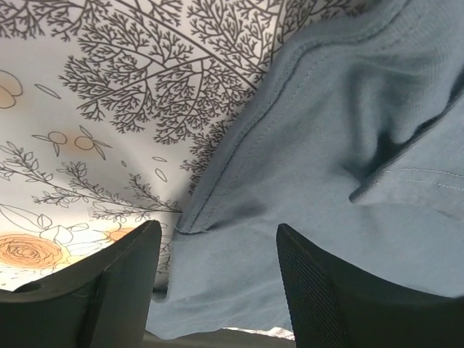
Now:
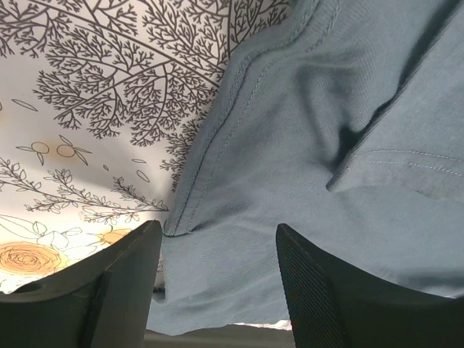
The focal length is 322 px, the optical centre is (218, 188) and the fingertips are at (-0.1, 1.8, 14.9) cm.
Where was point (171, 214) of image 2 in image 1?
[189, 211]
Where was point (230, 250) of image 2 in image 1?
[238, 253]
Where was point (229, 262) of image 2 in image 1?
[234, 265]
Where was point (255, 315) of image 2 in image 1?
[251, 320]
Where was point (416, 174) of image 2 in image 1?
[443, 194]
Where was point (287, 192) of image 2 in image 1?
[310, 197]
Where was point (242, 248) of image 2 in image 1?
[251, 252]
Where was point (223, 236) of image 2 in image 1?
[235, 238]
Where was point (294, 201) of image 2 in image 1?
[314, 207]
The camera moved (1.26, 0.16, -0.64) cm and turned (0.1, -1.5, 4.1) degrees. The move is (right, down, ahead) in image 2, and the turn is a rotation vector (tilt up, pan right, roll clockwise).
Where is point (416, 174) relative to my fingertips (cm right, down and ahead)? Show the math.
In image 1: (443, 194)
Lens distortion: small
Without the rotation = (443, 194) rotated by (-0.1, 1.5, -4.1) degrees = (456, 178)
Shift in x = 456 - 416 = 40 px
Pixels from centre = 456 - 218 = 238 px
Depth = (focal length * move right - pixels from centre * move ahead) / shift = (322 * 1.26 - 238 * (-0.64)) / 40 = (405.72 - (-152.32)) / 40 = 558.04 / 40 = 14.0 cm
Right of the camera: about 8.8 cm
Down from the camera: about -0.7 cm
From the fingertips = (right, down, depth) - fingertips = (8.8, -0.7, 14.0) - (-0.1, 1.8, 14.9) = (8.9, -2.5, -0.9) cm
If I closed now, would that point be between the fingertips? no
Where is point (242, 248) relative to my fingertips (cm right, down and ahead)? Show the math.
In image 1: (251, 252)
Lens distortion: small
Without the rotation = (251, 252) rotated by (-0.1, 1.5, -4.1) degrees = (264, 250)
Shift in x = 264 - 242 = 22 px
Pixels from centre = 264 - 218 = 46 px
Depth = (focal length * move right - pixels from centre * move ahead) / shift = (322 * 1.26 - 46 * (-0.64)) / 22 = (405.72 - (-29.44)) / 22 = 435.16 / 22 = 19.8 cm
Right of the camera = (x - centre x) * depth / focal length = (242 - 218) * 19.8 / 322 = 1.5 cm
Down from the camera = (y - centre y) * depth / focal length = (248 - 188) * 19.8 / 322 = 3.7 cm
From the fingertips = (right, down, depth) - fingertips = (1.5, 3.7, 19.8) - (-0.1, 1.8, 14.9) = (1.6, 1.9, 4.9) cm
If I closed now, would that point be between the fingertips? no
